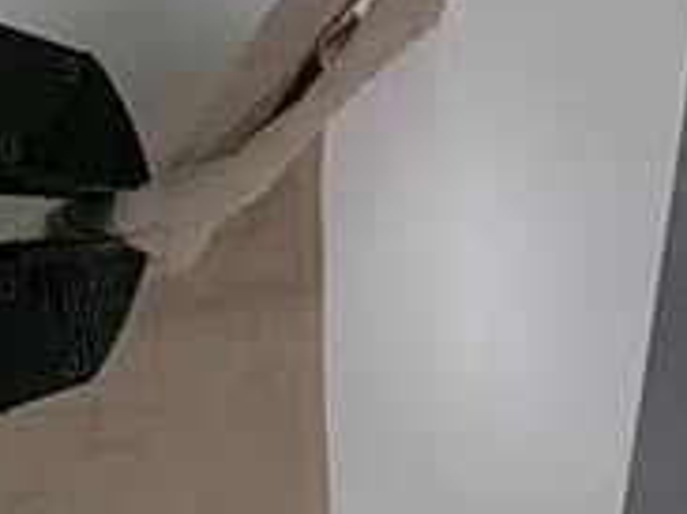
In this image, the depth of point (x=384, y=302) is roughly 42.7cm.
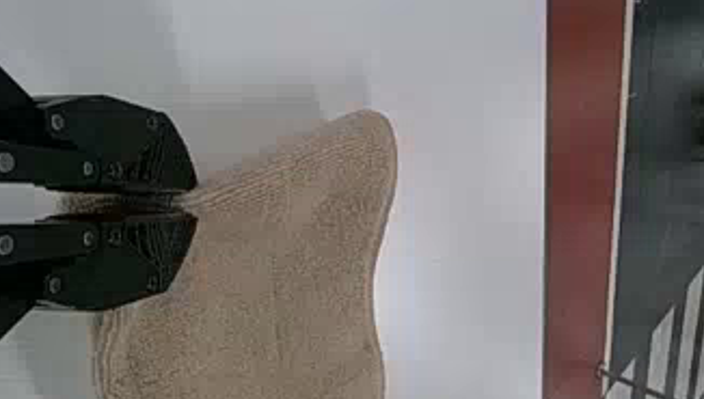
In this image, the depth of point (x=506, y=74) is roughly 41.0cm.
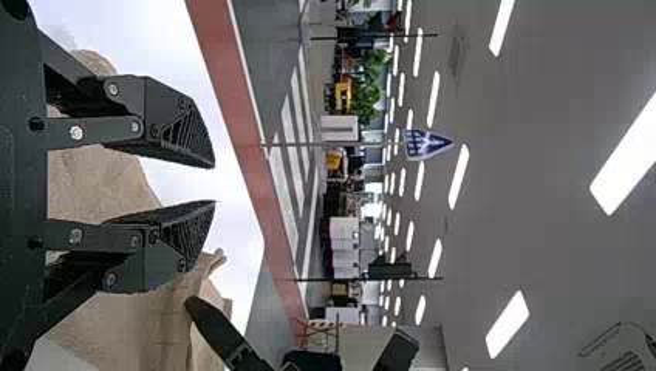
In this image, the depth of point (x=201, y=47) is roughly 228.8cm.
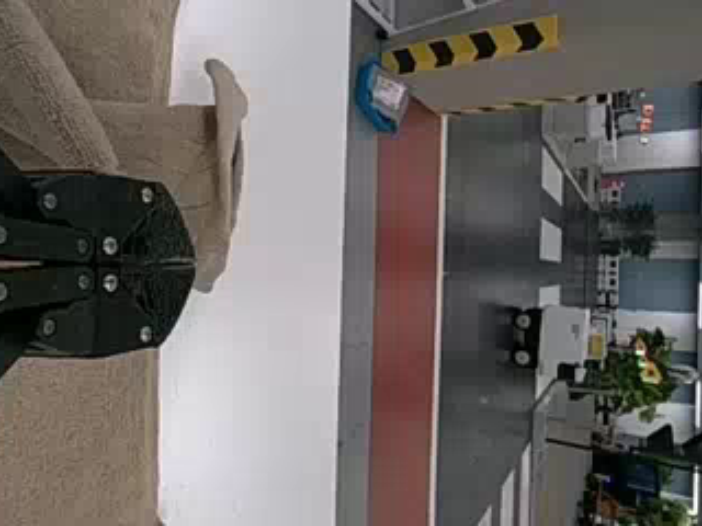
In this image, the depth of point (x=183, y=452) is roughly 35.6cm.
